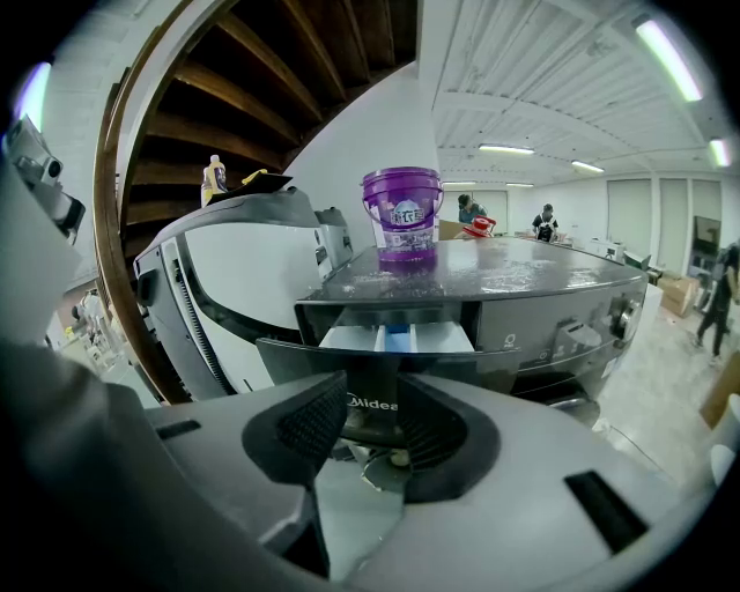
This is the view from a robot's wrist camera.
Q: What's the depth to the purple tub at (402, 217)?
A: 30.4 centimetres.
Q: What's the depth to the white round door at (231, 289)?
A: 35.3 centimetres.
Q: What's the depth to point (463, 229)?
A: 70.3 centimetres.
Q: What's the depth to the dark washing machine at (510, 312)?
A: 14.4 centimetres.
Q: What's the depth to point (465, 180)?
A: 466.8 centimetres.
Q: What's the depth to point (304, 242)?
A: 47.7 centimetres.
Q: what is distance of point (285, 168) to the camera
A: 133.1 centimetres.
